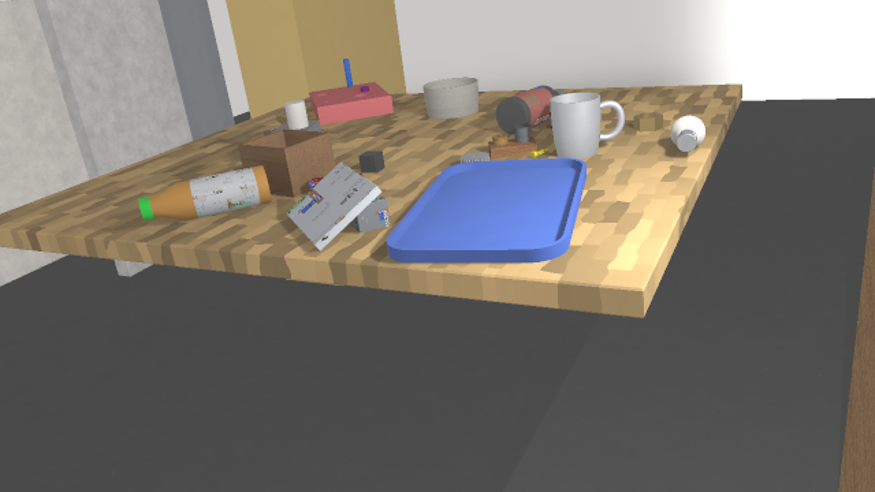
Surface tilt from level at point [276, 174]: 90°
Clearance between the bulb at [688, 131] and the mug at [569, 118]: 6 cm
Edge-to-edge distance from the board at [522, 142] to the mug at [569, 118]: 3 cm
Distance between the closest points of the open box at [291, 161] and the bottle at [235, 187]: 1 cm
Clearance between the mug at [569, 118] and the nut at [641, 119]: 9 cm
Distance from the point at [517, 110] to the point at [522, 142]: 11 cm
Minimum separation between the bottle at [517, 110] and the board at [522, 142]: 6 cm
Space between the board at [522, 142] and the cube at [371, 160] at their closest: 16 cm
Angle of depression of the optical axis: 22°
